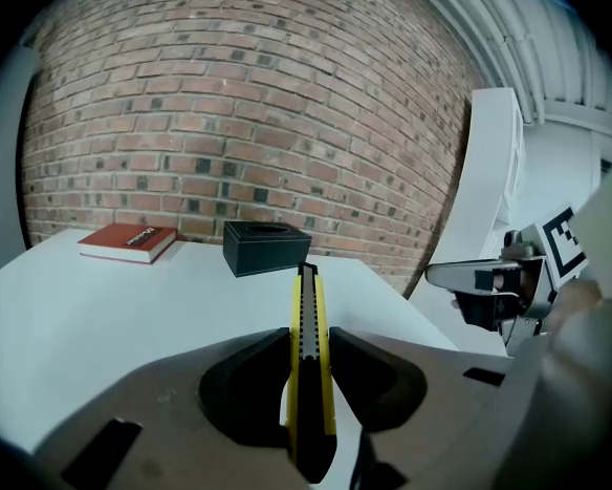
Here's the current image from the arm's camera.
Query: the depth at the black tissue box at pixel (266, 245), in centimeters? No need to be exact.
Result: around 34 cm
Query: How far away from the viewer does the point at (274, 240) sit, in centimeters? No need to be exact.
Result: around 35 cm
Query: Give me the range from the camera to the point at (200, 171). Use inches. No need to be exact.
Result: around 15 in
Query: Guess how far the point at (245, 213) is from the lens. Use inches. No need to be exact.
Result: around 18 in
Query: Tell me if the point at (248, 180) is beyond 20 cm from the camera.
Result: yes
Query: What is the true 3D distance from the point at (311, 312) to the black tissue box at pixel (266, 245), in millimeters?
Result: around 252 mm
